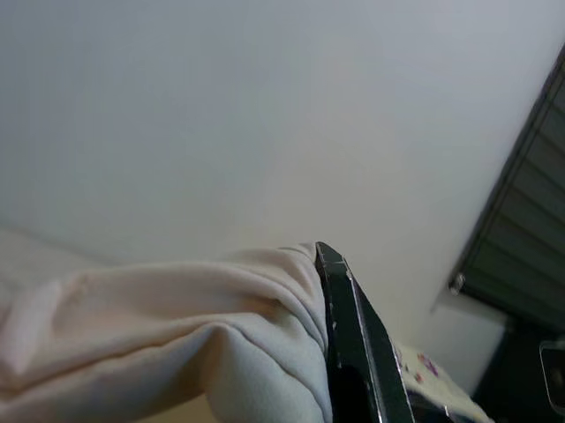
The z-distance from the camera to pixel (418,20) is 94.9 centimeters.
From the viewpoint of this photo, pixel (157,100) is 84.5 centimeters away.
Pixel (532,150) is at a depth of 114.7 centimeters.
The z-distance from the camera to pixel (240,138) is 90.3 centimeters.
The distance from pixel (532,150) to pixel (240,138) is 93.5 centimeters.
